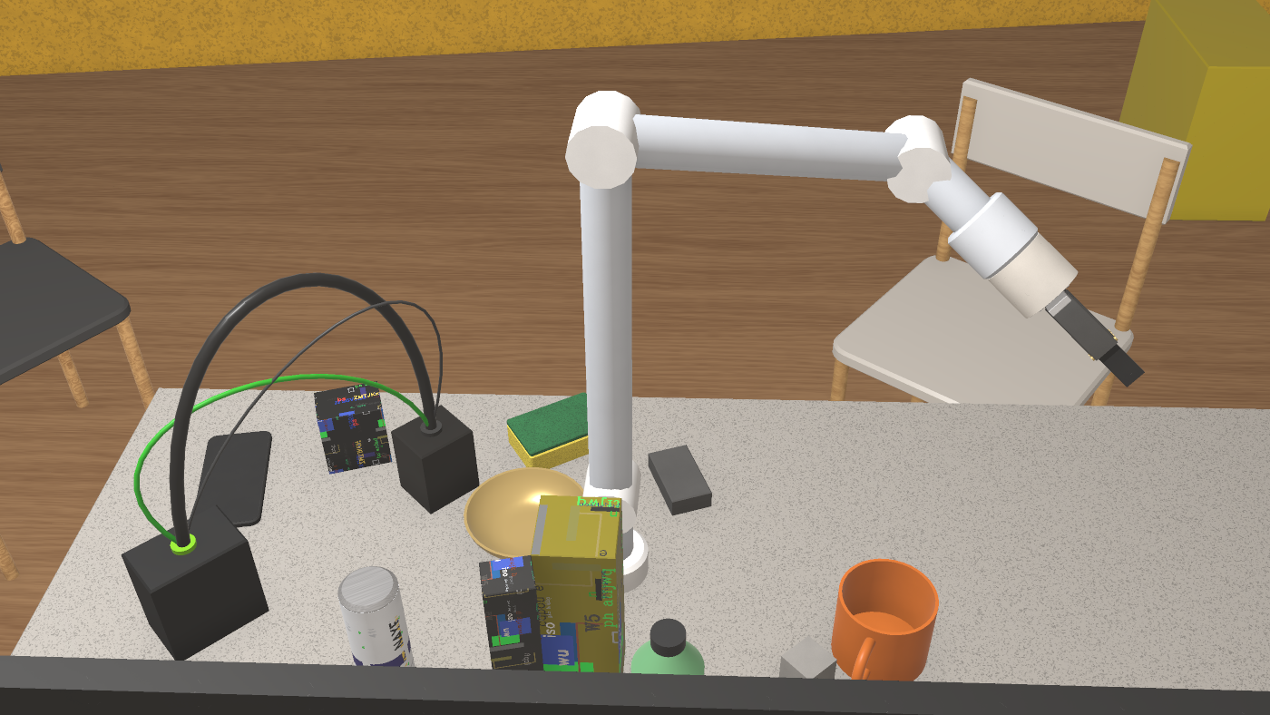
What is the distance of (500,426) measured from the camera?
4.670ft

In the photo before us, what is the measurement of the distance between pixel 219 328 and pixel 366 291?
150mm

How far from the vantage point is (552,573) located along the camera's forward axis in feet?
3.282

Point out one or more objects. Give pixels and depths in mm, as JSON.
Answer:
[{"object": "mug", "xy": [884, 609], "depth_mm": 1189}, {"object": "box", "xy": [512, 613], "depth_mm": 971}]

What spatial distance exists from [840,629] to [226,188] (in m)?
2.997

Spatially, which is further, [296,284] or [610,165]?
[296,284]

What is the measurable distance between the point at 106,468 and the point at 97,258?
911mm

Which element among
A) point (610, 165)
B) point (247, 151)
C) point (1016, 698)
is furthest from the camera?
point (247, 151)

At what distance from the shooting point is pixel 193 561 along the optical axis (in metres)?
1.120

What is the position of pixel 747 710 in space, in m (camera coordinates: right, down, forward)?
(0.057, 0.178, 0.604)

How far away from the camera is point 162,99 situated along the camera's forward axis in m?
4.120

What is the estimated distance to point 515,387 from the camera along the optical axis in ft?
9.448

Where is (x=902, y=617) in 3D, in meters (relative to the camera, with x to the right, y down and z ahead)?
(0.264, 0.257, 1.184)

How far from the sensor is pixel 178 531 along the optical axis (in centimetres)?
111.3

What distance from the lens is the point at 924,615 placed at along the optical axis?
114.8 centimetres

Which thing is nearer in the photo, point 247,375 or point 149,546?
point 149,546

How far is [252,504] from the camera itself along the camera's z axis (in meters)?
1.315

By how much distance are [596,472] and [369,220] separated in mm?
2511
